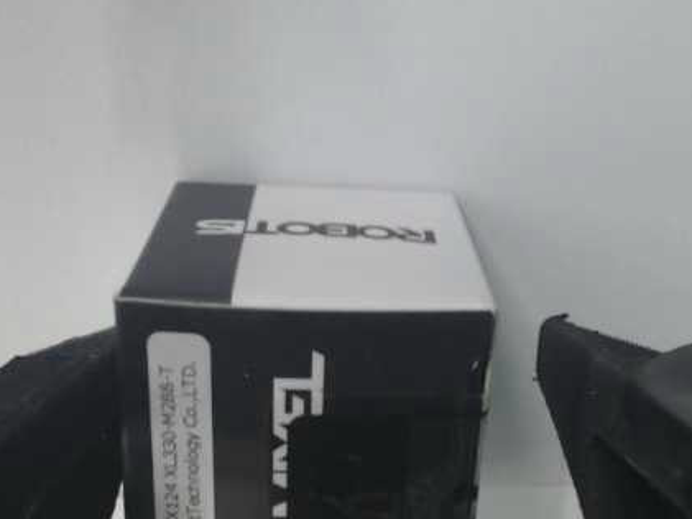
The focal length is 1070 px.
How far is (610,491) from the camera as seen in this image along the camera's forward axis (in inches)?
5.64

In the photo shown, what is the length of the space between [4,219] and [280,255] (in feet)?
0.20

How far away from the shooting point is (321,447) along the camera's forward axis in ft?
0.44

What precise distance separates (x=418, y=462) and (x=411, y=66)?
0.219 feet

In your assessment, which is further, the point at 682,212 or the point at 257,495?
the point at 682,212

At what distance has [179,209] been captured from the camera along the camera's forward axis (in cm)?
17.4

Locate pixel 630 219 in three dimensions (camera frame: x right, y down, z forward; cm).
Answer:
(4.8, -0.7, 18.1)

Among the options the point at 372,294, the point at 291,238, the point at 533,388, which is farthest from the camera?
the point at 533,388

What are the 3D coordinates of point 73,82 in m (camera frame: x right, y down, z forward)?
(-0.044, -0.028, 0.172)

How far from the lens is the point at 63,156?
0.18 meters

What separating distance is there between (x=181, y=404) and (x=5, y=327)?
0.171ft

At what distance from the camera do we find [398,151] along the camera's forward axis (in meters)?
0.18

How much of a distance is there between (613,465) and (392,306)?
0.138ft

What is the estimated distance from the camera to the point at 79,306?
186 mm

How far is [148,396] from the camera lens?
15.3cm

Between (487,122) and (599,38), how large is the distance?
0.84 inches

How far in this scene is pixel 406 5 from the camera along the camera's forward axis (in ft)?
0.55

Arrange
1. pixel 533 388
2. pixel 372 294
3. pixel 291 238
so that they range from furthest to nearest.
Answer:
pixel 533 388 > pixel 291 238 > pixel 372 294

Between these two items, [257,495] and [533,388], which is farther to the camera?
[533,388]

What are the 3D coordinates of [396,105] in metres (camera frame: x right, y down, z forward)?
(0.008, -0.025, 0.174)

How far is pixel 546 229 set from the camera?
0.596ft

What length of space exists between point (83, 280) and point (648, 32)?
4.00 inches

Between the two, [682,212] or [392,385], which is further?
[682,212]
